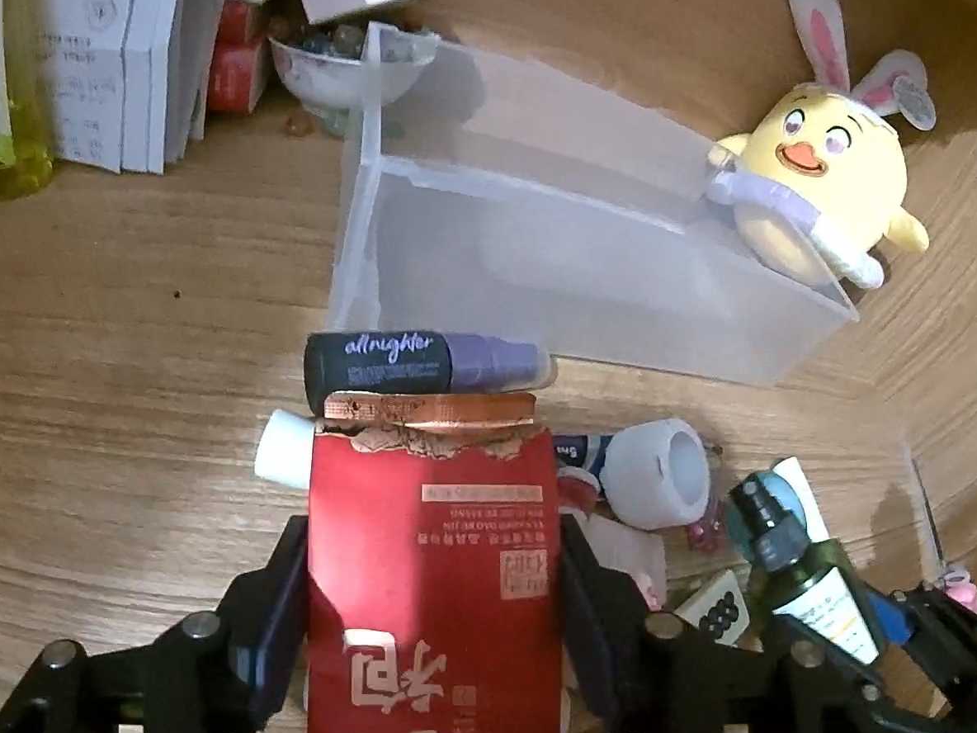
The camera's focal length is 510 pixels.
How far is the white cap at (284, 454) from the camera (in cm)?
14.2
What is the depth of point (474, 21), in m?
0.296
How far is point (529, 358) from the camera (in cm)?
18.5
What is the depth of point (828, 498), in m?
0.218
